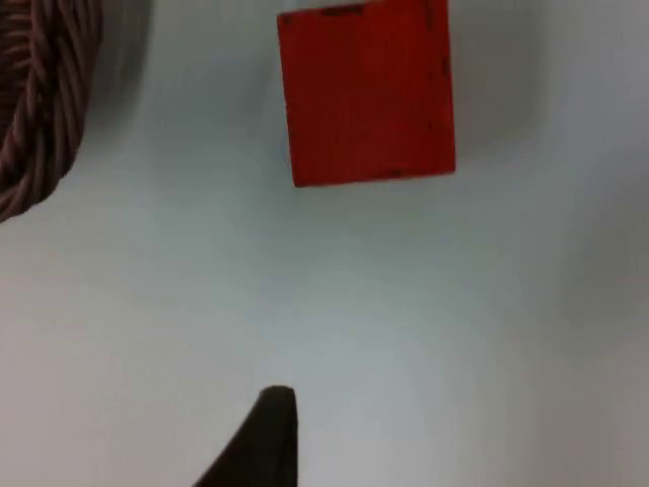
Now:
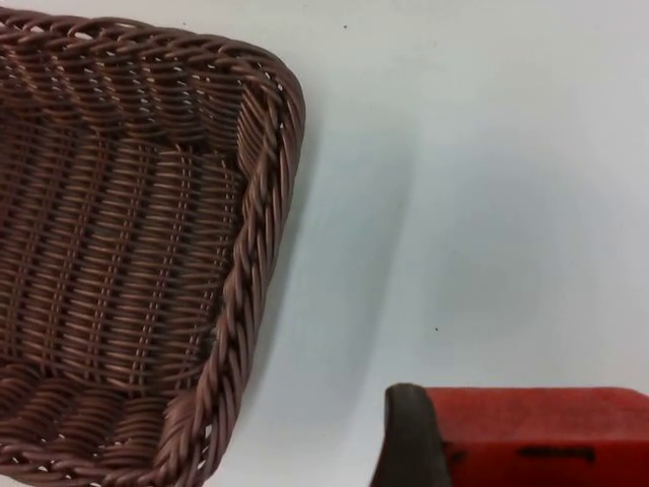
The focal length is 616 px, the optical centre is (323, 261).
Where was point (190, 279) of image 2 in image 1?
out of view
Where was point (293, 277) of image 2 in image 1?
out of view
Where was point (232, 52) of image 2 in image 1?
out of view
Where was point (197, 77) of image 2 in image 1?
out of view
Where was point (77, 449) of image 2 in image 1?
out of view
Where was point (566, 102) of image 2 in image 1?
out of view
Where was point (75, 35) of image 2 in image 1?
out of view
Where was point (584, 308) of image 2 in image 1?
out of view
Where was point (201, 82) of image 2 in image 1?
out of view
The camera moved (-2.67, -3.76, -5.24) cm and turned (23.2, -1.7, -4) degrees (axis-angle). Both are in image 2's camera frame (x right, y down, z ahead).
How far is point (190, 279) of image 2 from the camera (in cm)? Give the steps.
Same point in image 1: out of view, so can't triangulate
Depth by eye ~ 30.1 cm
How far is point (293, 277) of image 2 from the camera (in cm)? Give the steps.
Same point in image 1: out of view, so can't triangulate
Depth by eye ~ 30.6 cm
